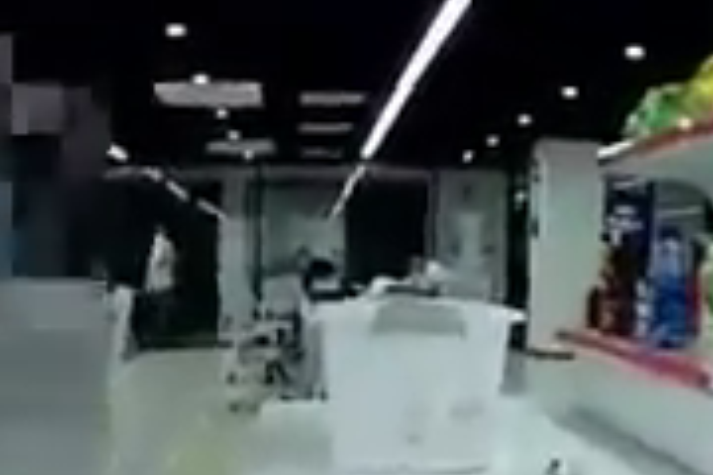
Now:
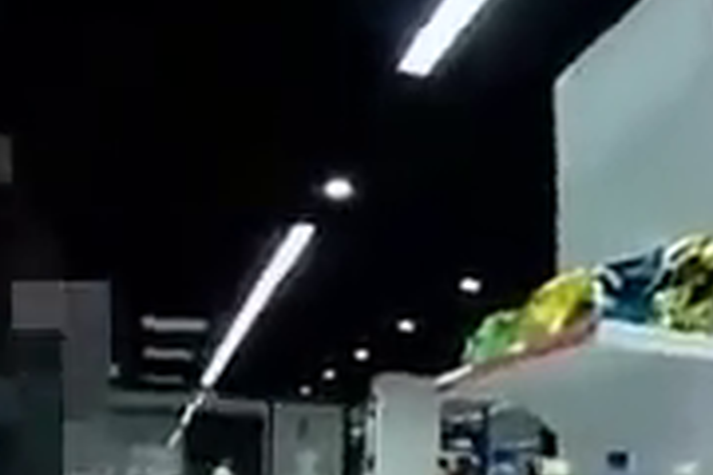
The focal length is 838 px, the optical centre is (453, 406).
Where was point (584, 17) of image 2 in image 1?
out of view
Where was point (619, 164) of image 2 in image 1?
out of view
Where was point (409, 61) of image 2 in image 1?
out of view
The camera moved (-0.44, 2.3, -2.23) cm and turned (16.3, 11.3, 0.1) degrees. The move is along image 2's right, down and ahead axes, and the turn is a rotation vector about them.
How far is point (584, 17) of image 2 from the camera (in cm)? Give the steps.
Same point in image 1: out of view, so can't triangulate
Depth ≈ 301.7 cm
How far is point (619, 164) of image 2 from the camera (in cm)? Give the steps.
Same point in image 1: out of view, so can't triangulate
Depth ≈ 172.2 cm
